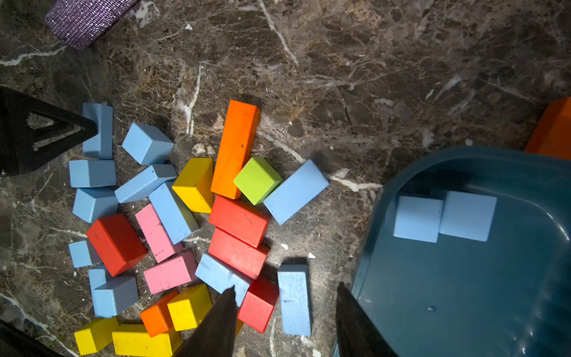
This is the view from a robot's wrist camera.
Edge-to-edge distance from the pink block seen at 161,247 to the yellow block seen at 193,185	3.9 cm
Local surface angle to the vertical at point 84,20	31°
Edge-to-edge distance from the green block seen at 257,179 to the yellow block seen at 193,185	3.8 cm
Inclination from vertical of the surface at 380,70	90°
